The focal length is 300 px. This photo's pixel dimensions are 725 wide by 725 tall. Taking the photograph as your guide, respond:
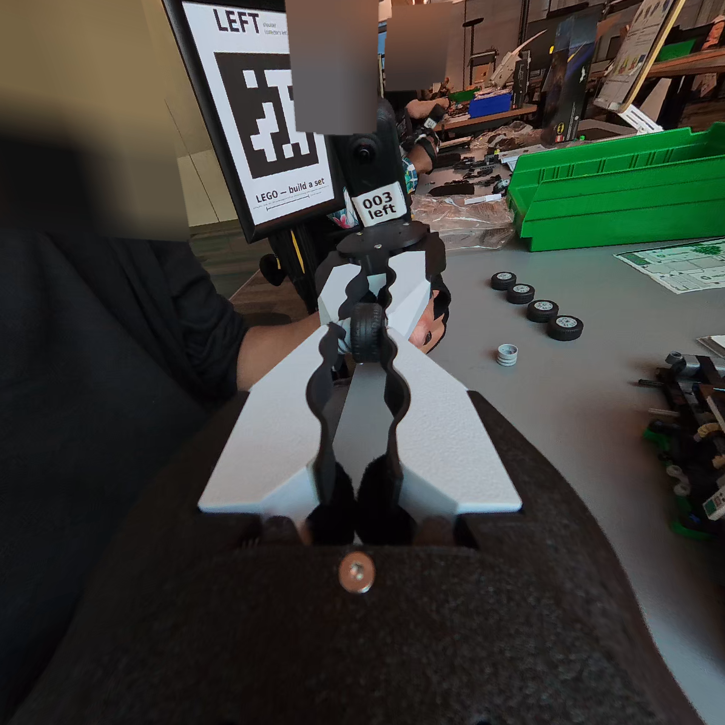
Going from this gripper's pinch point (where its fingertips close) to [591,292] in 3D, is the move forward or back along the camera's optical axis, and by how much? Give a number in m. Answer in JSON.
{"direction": "forward", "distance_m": 0.214}

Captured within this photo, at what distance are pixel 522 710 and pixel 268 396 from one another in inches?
3.14

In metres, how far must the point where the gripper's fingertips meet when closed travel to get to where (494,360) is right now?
0.21

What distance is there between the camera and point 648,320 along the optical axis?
1.021ft

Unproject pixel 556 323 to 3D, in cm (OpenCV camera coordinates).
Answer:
(19.9, -4.1, 31.2)

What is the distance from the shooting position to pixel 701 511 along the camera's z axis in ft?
0.54

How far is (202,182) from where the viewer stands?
3399 mm

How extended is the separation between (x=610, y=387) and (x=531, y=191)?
1.574 feet

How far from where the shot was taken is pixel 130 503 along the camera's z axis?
9.76 inches

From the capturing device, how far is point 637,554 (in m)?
0.17

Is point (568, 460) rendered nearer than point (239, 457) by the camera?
No

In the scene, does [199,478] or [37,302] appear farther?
[37,302]

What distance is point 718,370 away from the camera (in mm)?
226

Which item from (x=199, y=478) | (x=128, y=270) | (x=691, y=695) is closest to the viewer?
(x=199, y=478)

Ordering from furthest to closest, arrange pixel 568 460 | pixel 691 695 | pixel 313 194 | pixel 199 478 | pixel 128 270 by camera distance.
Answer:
pixel 313 194 > pixel 128 270 > pixel 568 460 > pixel 691 695 > pixel 199 478

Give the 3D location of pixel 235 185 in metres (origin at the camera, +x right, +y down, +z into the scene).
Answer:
(-0.204, -0.282, 0.486)

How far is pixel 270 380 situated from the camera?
9.9 centimetres

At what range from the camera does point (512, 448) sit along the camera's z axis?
0.08 m

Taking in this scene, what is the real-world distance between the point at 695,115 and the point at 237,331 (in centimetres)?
612.5

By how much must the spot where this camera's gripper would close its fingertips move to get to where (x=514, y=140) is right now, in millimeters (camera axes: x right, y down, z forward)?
(610, -877, 1070)

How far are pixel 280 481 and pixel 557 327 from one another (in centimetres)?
32.9

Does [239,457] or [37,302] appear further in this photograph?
[37,302]

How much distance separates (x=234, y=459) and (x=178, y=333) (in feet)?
1.06

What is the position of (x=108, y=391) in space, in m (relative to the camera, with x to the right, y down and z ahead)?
(-0.208, 0.024, 0.249)

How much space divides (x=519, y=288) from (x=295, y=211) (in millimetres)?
428

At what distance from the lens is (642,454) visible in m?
0.21

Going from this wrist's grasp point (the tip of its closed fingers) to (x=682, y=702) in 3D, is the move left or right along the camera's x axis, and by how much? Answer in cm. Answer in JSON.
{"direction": "right", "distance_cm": 4.3}
